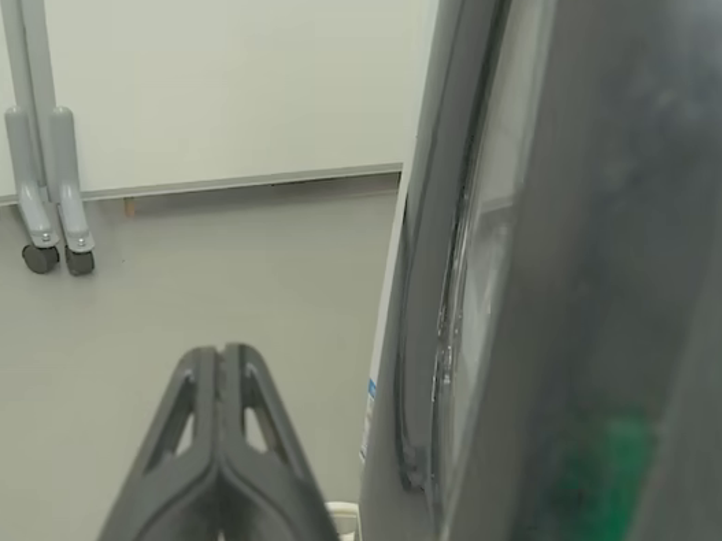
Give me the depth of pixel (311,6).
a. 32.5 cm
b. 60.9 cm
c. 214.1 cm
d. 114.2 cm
d. 114.2 cm
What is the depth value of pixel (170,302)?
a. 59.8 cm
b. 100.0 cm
b. 100.0 cm
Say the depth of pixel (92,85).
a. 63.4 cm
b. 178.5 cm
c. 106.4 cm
c. 106.4 cm
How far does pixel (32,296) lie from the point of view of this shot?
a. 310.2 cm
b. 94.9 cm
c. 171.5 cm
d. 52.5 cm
b. 94.9 cm
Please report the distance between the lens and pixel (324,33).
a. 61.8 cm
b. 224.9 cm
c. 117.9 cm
c. 117.9 cm
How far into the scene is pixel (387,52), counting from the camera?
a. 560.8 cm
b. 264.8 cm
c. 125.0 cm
c. 125.0 cm
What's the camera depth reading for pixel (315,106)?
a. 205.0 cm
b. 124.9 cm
b. 124.9 cm
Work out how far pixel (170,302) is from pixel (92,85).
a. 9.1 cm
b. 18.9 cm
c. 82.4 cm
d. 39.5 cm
d. 39.5 cm
